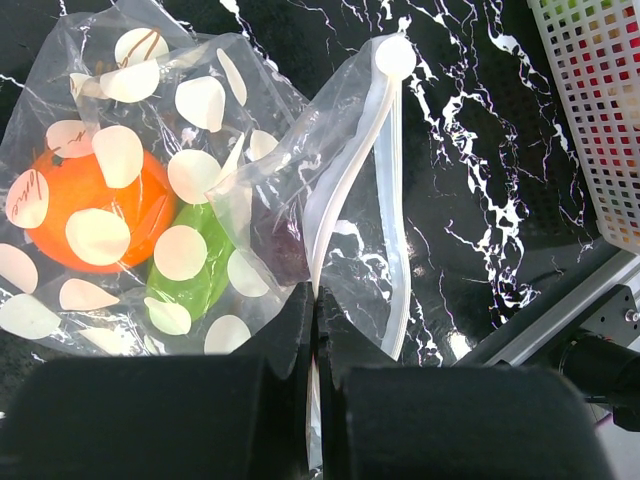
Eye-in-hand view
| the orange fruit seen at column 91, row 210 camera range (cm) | 21.6 |
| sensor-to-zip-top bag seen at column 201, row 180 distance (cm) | 23.1 |
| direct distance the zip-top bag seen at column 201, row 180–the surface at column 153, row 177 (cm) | 2.7 |
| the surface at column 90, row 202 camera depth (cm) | 21.6 |
